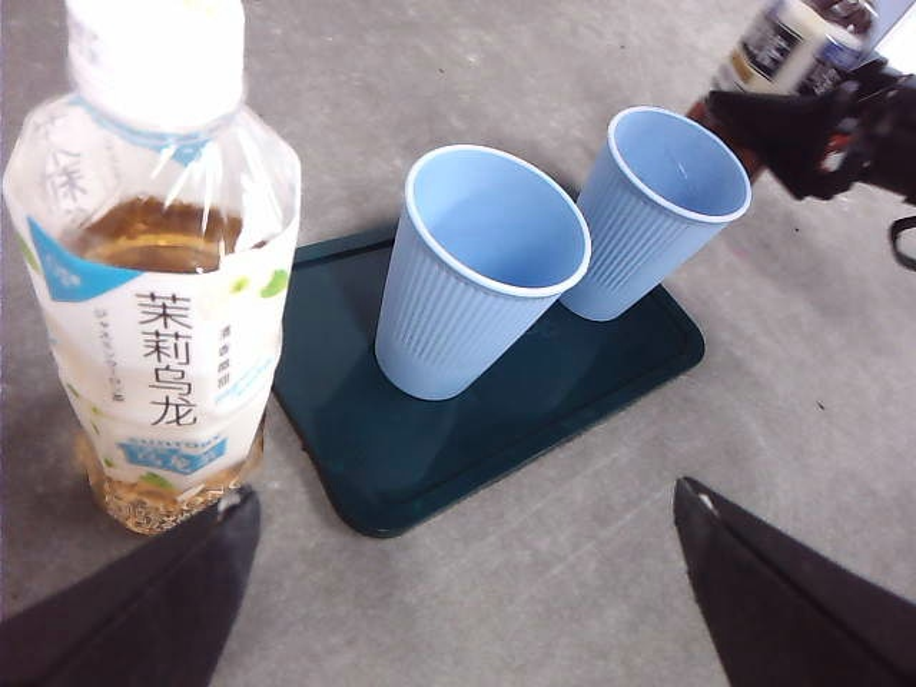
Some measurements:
### Reading the photo as a north-up map, which of the bottle located at (150, 192) or the white ribbed cap located at (158, 63) would you reach first when walking in from its southern edge?
A. the white ribbed cap
B. the bottle
B

### Turning the image 90 degrees clockwise, in which half would the white ribbed cap located at (158, 63) land, bottom or top?
A. bottom
B. top
B

### Is the claim 'the bottle located at (150, 192) is not on the right side of the photo' correct?
A. no
B. yes
B

